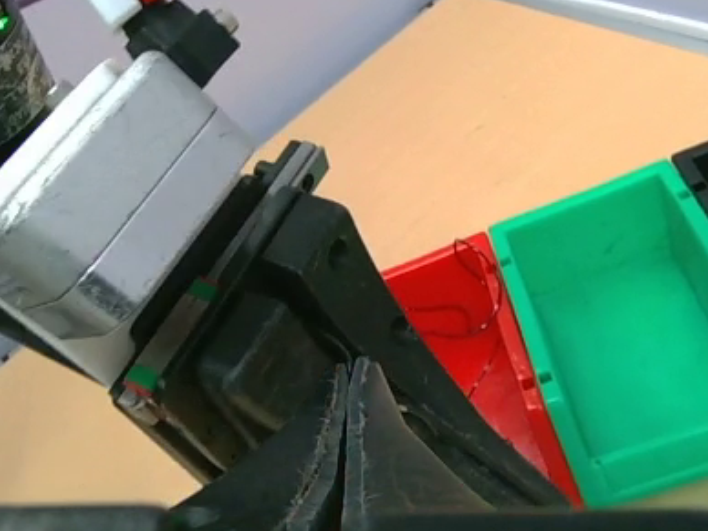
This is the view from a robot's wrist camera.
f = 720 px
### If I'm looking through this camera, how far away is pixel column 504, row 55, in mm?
Roughly 714 millimetres from the viewpoint.

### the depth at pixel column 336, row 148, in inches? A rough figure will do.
That's 29 inches.

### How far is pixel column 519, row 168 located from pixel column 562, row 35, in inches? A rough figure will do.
It's about 7 inches.

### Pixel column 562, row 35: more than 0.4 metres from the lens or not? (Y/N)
Y.

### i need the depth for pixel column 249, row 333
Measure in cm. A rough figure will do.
About 16 centimetres from the camera.

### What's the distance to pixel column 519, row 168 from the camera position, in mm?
Roughly 604 millimetres.

